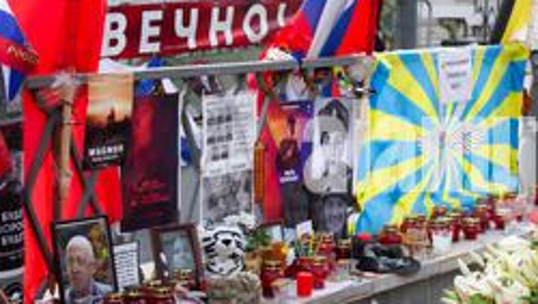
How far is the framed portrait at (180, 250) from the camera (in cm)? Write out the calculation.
Edge pixels: (175, 224), (175, 280)
Actual size ≈ 22.6 cm
Size in pixels = 280 - 224 = 56 px
Focal length ≈ 1500 px
Depth = focal length · actual size / size in pixels = 1500 · 22.6 / 56 = 605.4 cm
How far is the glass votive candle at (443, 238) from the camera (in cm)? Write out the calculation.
Edge pixels: (441, 219), (443, 253)
Actual size ≈ 16.8 cm
Size in pixels = √((443 - 441)² + (253 - 219)²) = 34 px
Depth = focal length · actual size / size in pixels = 1500 · 16.8 / 34 = 741.2 cm
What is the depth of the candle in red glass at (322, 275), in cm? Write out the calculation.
Edge pixels: (321, 255), (321, 289)
Actual size ≈ 14.6 cm
Size in pixels = 289 - 255 = 34 px
Depth = focal length · actual size / size in pixels = 1500 · 14.6 / 34 = 644.1 cm
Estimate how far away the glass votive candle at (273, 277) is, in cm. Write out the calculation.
Edge pixels: (272, 261), (272, 298)
Actual size ≈ 15.3 cm
Size in pixels = 298 - 261 = 37 px
Depth = focal length · actual size / size in pixels = 1500 · 15.3 / 37 = 620.3 cm
